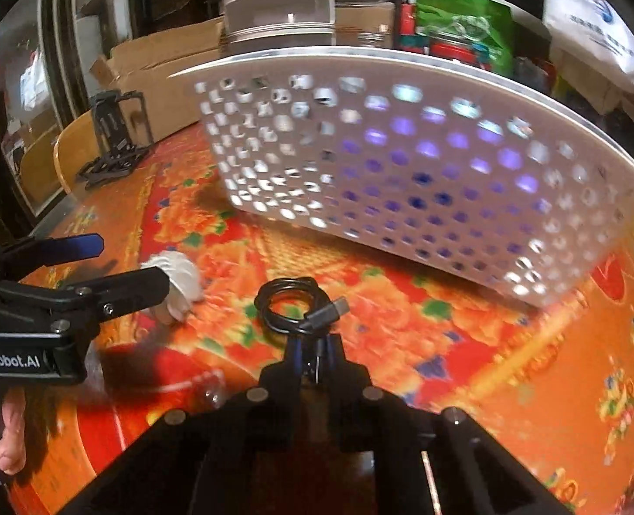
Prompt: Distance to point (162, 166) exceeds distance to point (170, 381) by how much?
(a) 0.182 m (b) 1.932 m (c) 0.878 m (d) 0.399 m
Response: (a) 0.182 m

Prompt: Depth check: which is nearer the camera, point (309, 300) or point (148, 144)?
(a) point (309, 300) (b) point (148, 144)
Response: (a) point (309, 300)

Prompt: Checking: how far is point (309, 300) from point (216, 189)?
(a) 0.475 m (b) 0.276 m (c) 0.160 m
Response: (c) 0.160 m

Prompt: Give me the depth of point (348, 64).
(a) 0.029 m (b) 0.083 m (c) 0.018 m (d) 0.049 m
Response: (b) 0.083 m

